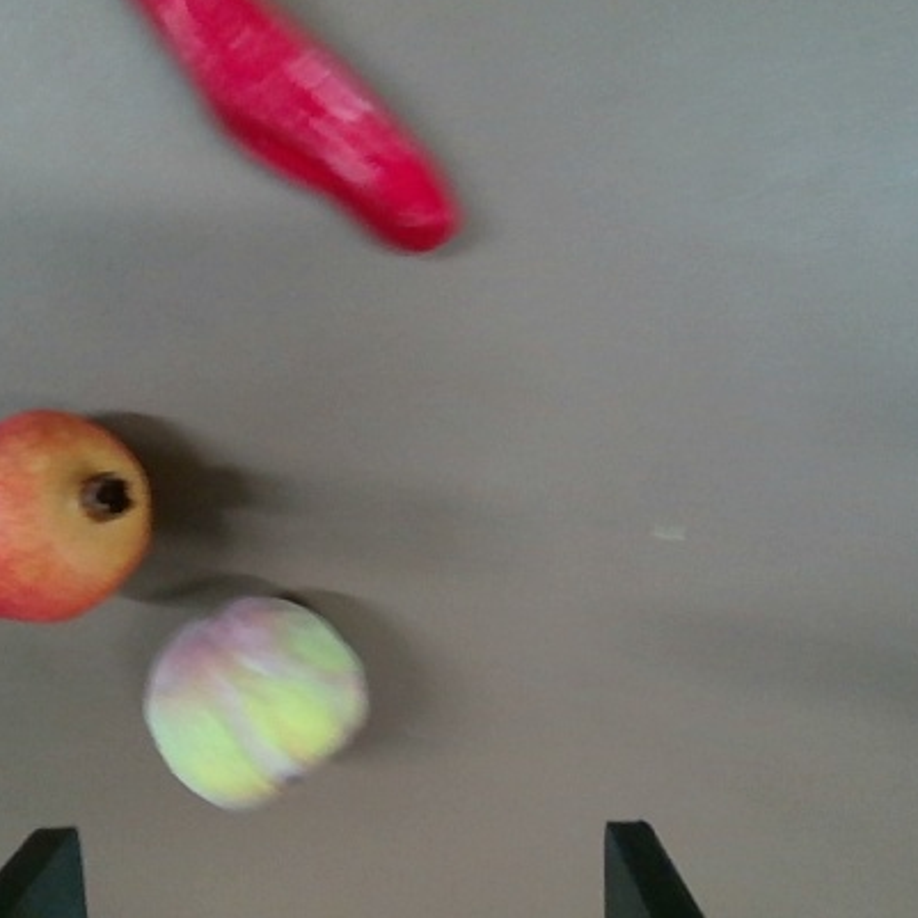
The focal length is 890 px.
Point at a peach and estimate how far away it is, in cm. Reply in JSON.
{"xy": [255, 701], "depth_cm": 30.4}
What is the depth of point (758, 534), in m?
0.327
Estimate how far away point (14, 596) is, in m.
0.299
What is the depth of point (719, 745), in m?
0.357
